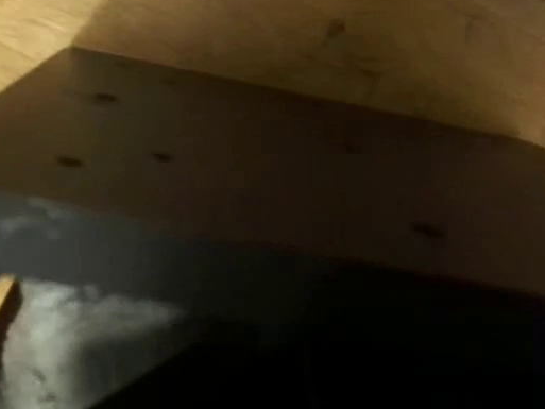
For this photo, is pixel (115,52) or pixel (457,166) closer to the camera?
Pixel (457,166) is nearer.

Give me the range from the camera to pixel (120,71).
It's about 189 mm away.

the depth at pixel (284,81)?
Close to 220 mm.

